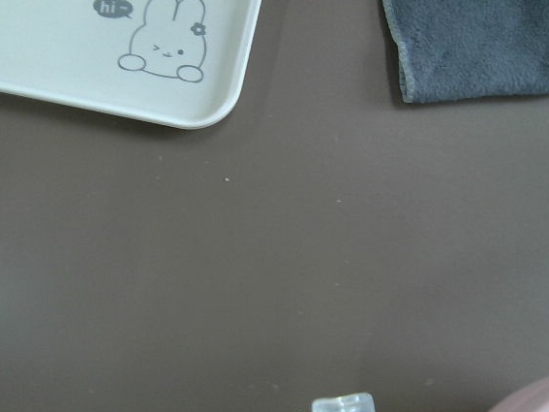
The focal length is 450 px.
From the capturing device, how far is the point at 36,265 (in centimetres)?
29.8

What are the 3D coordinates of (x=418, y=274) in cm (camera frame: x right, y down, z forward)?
(9.5, 4.5, 29.4)

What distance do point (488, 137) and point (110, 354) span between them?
292 mm

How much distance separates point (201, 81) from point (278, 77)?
5.4cm

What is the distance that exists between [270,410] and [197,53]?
247 millimetres

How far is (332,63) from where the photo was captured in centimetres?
32.2

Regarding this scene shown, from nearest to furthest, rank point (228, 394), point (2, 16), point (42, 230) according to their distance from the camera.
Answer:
point (228, 394) → point (42, 230) → point (2, 16)

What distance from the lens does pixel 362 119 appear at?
314 mm

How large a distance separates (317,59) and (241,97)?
61mm

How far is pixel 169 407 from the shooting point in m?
0.28

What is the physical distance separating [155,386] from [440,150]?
245 mm

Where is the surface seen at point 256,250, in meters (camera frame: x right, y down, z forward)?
(-0.012, 0.030, 0.298)

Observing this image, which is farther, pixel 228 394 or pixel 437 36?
pixel 437 36

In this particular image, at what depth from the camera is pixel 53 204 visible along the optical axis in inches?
12.04

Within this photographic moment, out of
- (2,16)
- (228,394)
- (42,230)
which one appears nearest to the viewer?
(228,394)

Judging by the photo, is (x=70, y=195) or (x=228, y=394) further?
(x=70, y=195)

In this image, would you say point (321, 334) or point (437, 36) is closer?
point (321, 334)

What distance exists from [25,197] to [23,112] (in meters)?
0.06

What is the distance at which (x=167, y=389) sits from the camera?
283 mm

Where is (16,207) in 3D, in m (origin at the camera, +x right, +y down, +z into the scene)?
(-0.176, 0.001, 0.306)

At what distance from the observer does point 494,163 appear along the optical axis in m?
0.31

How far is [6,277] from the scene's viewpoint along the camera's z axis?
297mm

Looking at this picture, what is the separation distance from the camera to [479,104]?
0.32 meters
